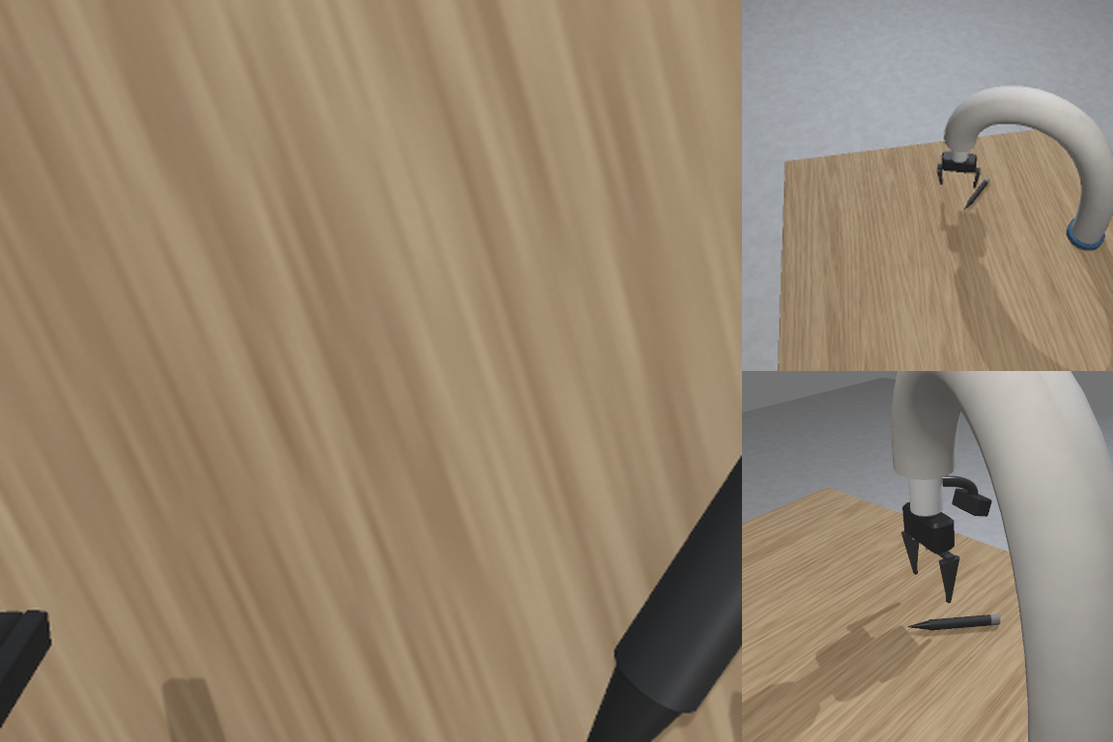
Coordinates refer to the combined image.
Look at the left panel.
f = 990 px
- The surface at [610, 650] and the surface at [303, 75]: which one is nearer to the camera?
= surface at [303, 75]
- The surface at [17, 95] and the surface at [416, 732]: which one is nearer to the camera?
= surface at [17, 95]
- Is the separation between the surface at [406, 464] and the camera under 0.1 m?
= no
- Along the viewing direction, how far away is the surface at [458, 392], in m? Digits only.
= 0.140
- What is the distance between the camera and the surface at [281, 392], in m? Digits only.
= 0.141
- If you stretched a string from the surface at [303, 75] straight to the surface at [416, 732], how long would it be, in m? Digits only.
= 0.102
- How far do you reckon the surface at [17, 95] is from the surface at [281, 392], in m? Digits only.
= 0.051
